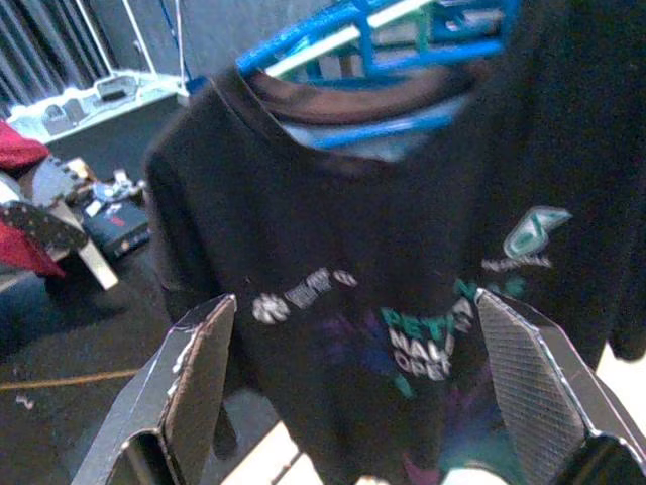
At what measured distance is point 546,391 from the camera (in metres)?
0.079

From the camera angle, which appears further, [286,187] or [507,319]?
[286,187]

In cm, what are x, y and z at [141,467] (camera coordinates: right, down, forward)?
(-3.1, 3.7, 6.7)

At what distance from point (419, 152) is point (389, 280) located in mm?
109

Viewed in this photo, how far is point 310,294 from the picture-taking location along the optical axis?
0.338 meters

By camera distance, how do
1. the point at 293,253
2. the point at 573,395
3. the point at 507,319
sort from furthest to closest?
the point at 293,253 → the point at 507,319 → the point at 573,395

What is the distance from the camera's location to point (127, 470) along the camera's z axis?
6.4 cm

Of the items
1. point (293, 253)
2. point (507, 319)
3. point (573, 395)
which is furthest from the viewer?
point (293, 253)

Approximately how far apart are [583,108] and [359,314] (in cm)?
21.6

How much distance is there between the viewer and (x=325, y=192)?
0.257 metres

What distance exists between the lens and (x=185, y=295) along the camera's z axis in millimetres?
323

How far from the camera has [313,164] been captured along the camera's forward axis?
0.803 ft

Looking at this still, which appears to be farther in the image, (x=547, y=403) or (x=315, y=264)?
(x=315, y=264)

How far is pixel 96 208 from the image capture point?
1565 mm

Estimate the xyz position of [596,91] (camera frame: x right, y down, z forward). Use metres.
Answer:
(0.143, -0.081, 0.219)

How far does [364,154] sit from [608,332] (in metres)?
0.261

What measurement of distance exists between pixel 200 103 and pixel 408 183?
134mm

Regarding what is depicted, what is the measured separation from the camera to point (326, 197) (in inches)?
10.24

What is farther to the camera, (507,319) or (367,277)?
(367,277)

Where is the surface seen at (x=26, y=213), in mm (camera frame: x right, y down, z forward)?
(-645, -61, 872)

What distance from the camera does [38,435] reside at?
921 mm

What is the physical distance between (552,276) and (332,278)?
0.170 metres

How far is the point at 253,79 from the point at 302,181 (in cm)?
6.8
